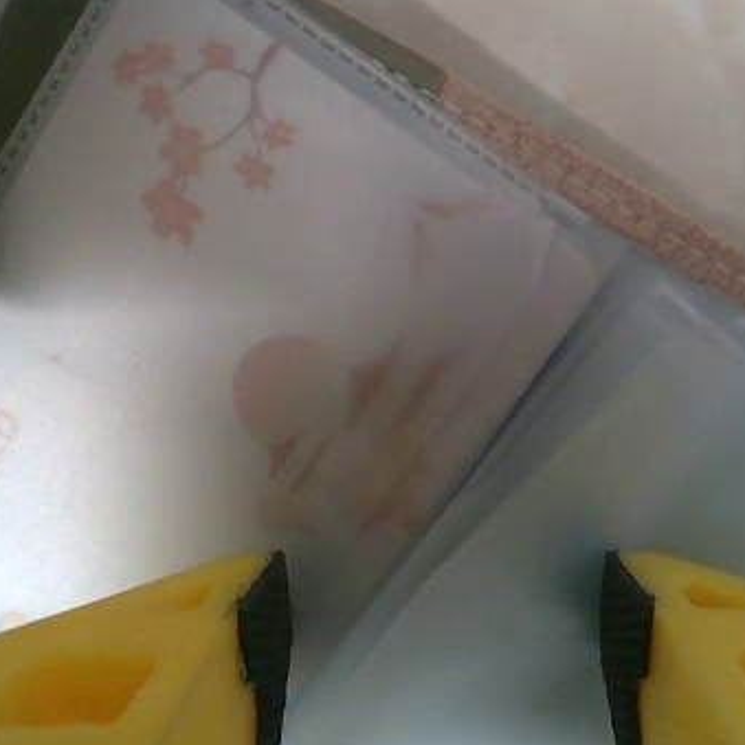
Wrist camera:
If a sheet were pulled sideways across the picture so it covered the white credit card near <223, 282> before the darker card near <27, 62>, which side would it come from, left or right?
Right

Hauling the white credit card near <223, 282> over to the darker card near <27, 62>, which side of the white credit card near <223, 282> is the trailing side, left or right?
Right

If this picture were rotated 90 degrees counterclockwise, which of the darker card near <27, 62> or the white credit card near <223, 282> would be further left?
The darker card

